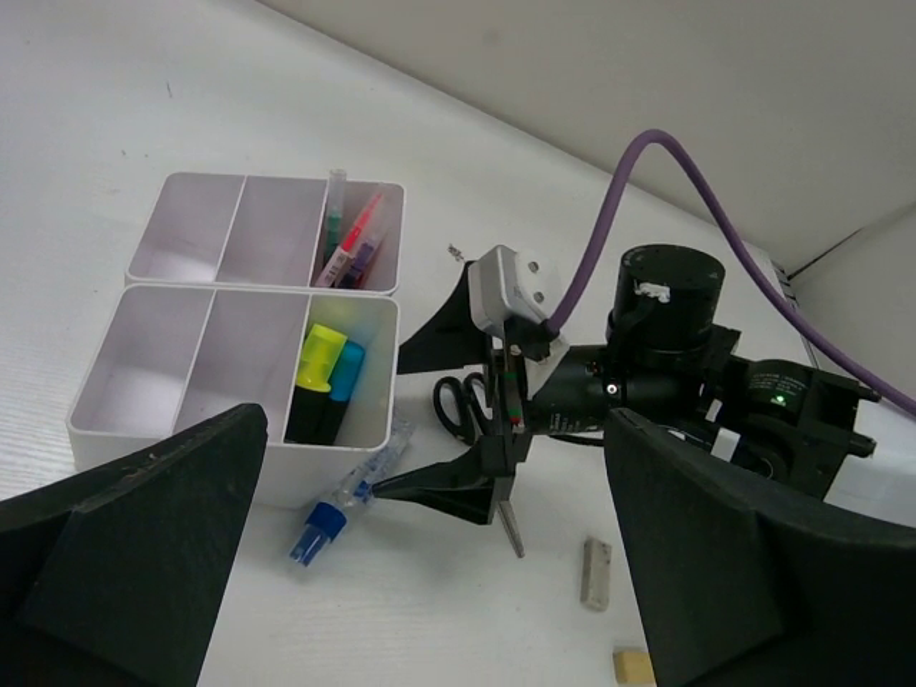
In a depth map where nearer surfaces are rendered brighter, which of the yellow-capped highlighter at column 321, row 354 or the scissors at column 468, row 401 would appear brighter?
The yellow-capped highlighter.
Going straight to the white eraser at column 590, row 568 from the yellow-capped highlighter at column 321, row 354, does the wrist move toward the image's left or right side?
Right.
Would a person facing the camera see the white eraser at column 590, row 568 to the right of the yellow-capped highlighter at column 321, row 354?
No.
If someone at the camera is told to take the leftmost of the two, which do they pick, the beige eraser at column 631, row 664 or the blue-capped highlighter at column 349, row 369?
The blue-capped highlighter.
With the origin at the beige eraser at column 631, row 664 and x increasing to the left in the image, is the blue-capped highlighter at column 349, row 369's x coordinate negative or positive?
Positive.
